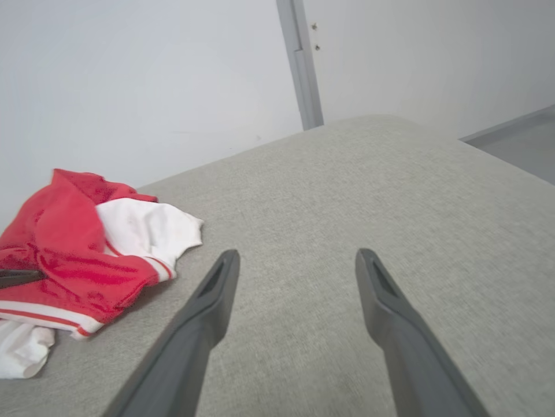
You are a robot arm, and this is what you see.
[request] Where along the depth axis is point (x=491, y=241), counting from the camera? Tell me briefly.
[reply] From where the picture was taken, point (x=491, y=241) is about 198 millimetres away.
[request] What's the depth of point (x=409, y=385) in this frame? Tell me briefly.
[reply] The range from the camera to point (x=409, y=385) is 63 millimetres.
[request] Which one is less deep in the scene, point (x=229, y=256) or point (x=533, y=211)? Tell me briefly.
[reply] Of point (x=229, y=256) and point (x=533, y=211), the camera is closer to point (x=229, y=256).
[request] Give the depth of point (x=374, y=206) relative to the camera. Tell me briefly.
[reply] Point (x=374, y=206) has a depth from the camera of 254 millimetres.
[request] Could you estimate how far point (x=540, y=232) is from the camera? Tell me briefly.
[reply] In this image, the depth of point (x=540, y=232) is roughly 195 millimetres.
